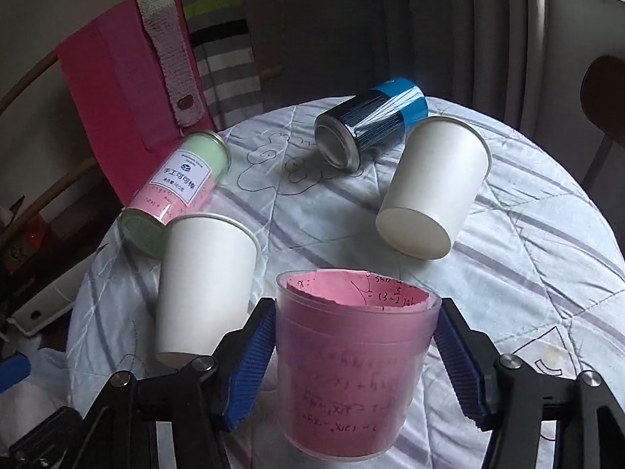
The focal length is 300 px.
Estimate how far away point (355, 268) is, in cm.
20.5
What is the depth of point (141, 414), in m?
0.054
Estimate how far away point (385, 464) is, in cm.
11.5
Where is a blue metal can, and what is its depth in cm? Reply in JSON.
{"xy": [383, 113], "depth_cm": 26.6}
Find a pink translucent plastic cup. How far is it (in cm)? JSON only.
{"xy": [350, 360], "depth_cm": 8.3}
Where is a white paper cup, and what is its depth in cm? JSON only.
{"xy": [442, 170], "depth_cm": 18.4}
